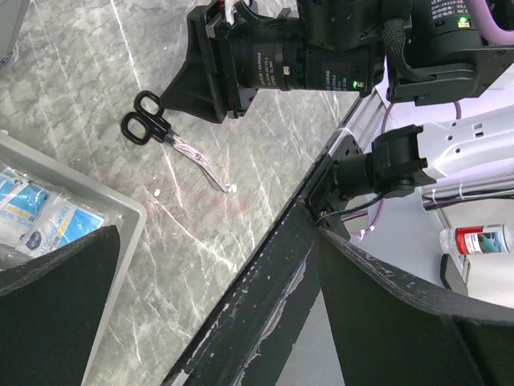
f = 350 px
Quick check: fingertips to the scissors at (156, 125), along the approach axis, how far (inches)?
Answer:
8.3 inches
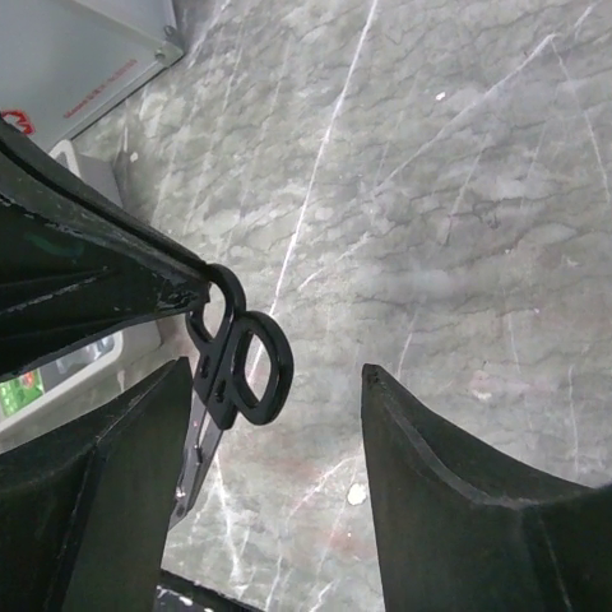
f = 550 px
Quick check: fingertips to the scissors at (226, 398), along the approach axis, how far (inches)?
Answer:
0.4 inches
